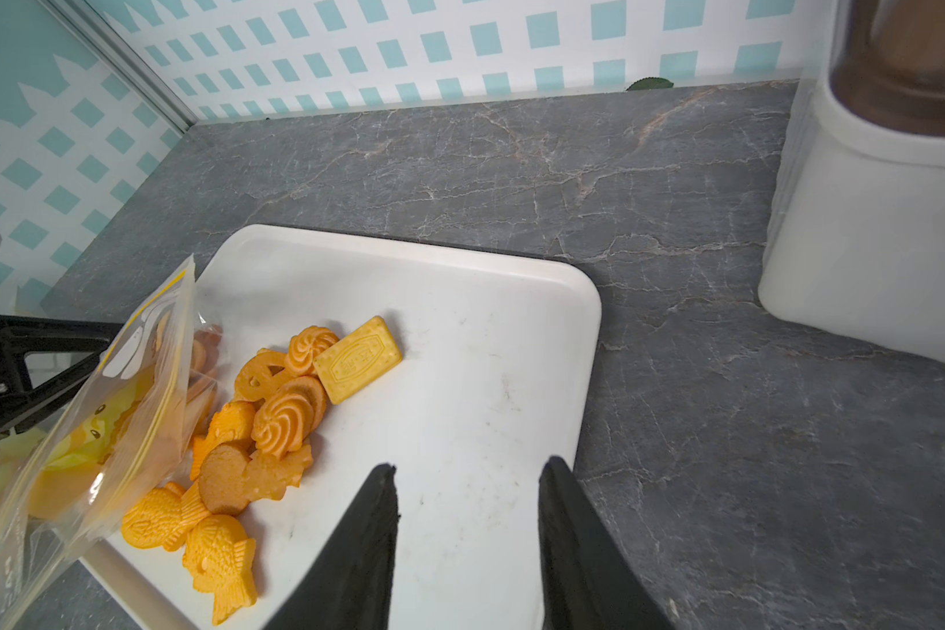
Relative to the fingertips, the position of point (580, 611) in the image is lower.
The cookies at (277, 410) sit 20.7 centimetres from the gripper's fingertips.
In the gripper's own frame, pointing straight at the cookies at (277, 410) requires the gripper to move down.
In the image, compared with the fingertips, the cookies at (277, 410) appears higher.
